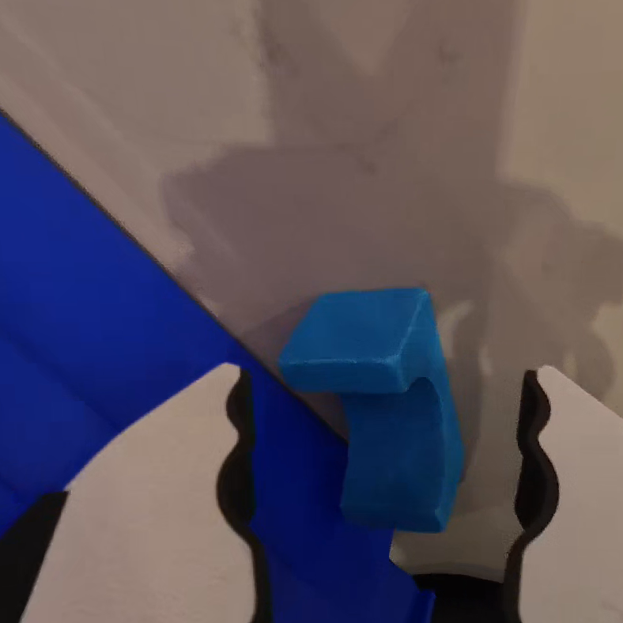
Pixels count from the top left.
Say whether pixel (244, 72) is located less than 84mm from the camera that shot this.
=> No
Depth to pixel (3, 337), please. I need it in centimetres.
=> Approximately 14cm
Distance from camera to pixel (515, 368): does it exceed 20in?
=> No
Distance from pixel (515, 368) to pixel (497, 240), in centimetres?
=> Approximately 4cm
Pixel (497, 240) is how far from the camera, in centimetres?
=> Approximately 14cm
